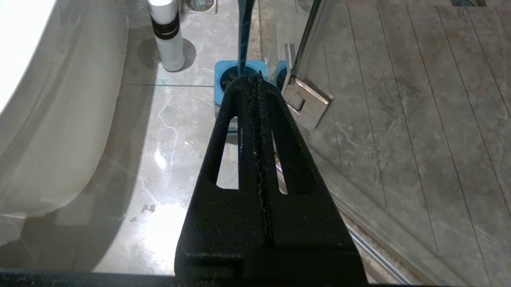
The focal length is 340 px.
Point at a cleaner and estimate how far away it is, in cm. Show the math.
Pixel: (163, 7)
Edges: (151, 21), (178, 17)
Size in pixels = √((178 - 151)² + (21 - 17)²) = 27 px
Real size ≈ 5.4 cm
Distance = focal length · real size / size in pixels = 340 · 5.4 / 27 = 68.0 cm
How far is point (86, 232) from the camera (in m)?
0.628
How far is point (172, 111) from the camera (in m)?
0.750
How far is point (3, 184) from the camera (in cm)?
39.7
